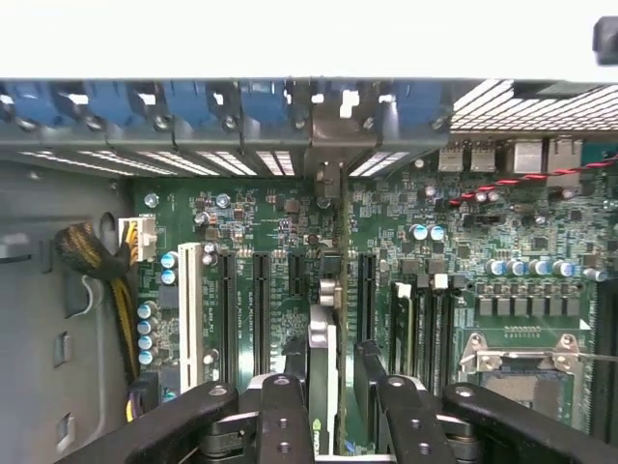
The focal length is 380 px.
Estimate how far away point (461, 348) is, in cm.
22.8
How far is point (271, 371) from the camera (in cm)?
22.7
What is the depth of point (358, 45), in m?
0.070
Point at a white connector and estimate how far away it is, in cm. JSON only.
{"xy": [147, 226], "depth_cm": 20.8}
